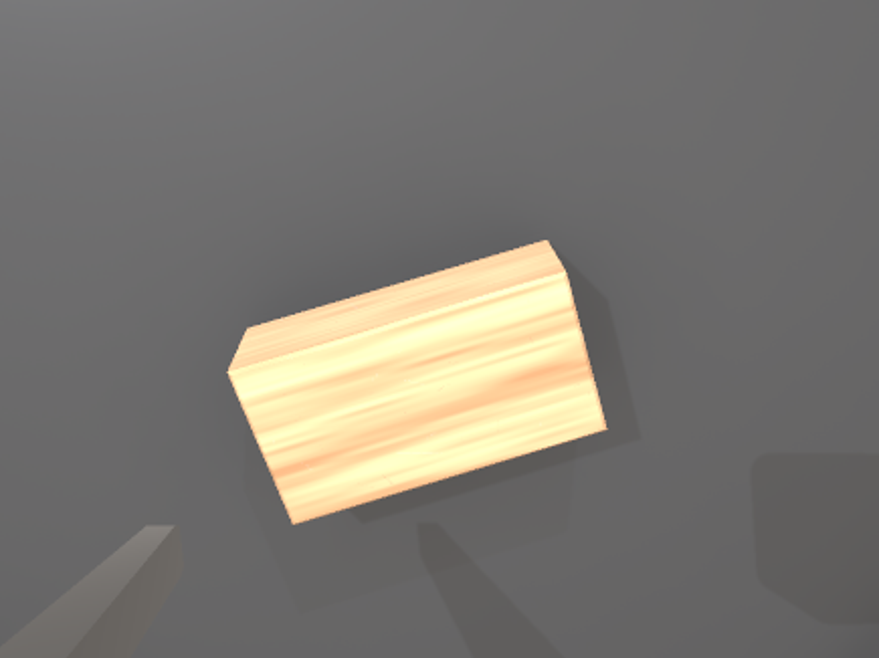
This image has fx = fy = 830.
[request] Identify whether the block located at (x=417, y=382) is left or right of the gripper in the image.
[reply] left
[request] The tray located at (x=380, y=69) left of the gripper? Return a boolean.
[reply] True
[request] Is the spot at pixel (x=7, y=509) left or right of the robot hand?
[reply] left
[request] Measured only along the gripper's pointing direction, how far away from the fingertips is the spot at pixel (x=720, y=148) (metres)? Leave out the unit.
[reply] 0.075
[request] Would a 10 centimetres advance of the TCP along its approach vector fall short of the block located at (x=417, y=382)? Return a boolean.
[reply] False
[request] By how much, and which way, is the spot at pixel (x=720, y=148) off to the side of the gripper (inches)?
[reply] right 1.7
